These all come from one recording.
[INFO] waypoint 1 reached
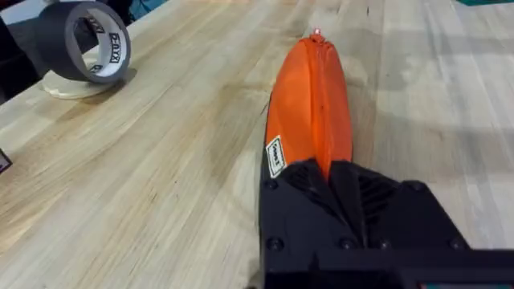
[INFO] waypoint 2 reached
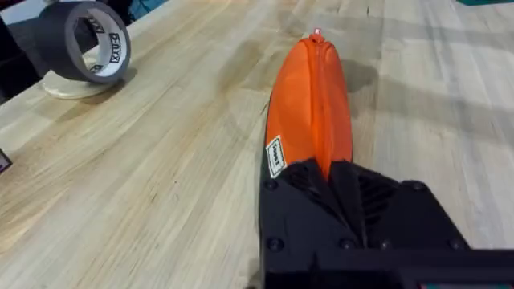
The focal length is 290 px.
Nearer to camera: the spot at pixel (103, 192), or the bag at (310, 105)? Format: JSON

{"estimate": "bag at (310, 105)"}

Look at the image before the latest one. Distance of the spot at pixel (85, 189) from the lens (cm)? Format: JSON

{"estimate_cm": 27.9}

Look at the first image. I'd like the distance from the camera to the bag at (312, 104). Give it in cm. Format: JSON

{"estimate_cm": 23.4}

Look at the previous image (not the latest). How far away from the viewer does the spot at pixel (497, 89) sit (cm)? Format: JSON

{"estimate_cm": 41.1}

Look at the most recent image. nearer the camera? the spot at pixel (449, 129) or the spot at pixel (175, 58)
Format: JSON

{"estimate": "spot at pixel (449, 129)"}

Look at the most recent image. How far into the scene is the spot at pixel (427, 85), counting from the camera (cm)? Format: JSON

{"estimate_cm": 41.6}

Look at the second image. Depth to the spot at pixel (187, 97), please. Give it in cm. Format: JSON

{"estimate_cm": 38.7}

